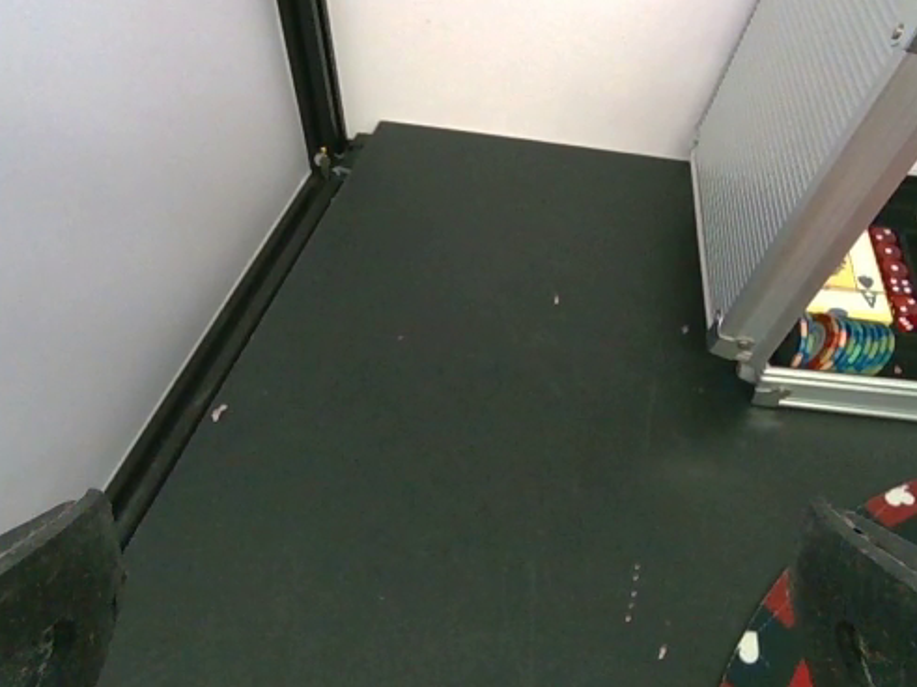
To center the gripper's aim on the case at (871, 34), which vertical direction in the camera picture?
Up.
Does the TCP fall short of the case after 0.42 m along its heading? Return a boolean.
False
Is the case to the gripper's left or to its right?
Right.
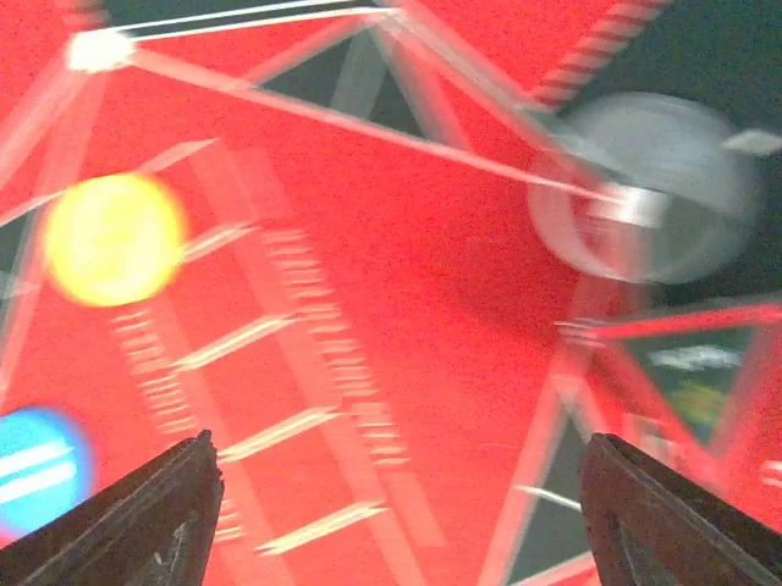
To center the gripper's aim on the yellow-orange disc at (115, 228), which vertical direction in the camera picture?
Up.
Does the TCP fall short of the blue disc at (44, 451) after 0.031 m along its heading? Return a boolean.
True
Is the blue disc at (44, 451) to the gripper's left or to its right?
Left.
